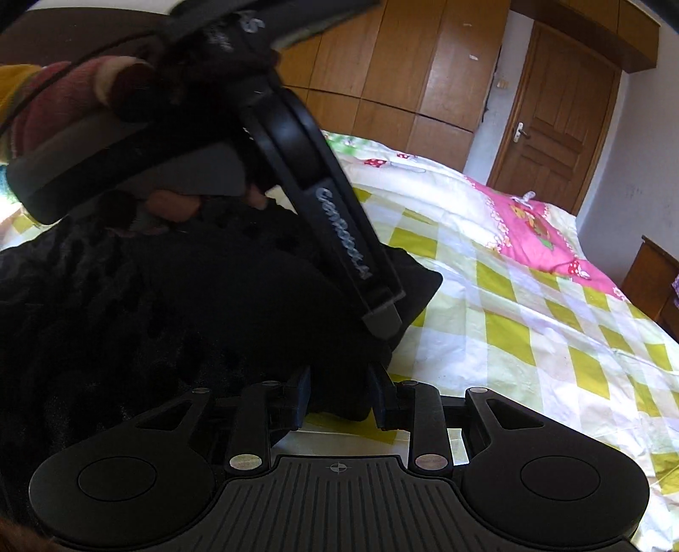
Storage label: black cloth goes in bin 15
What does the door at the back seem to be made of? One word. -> Wood
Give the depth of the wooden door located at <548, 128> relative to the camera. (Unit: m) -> About 1.92 m.
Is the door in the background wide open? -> No, it's closed.
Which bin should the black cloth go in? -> The black cloth should go in bin 15.
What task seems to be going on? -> Handling black fabric on a bed
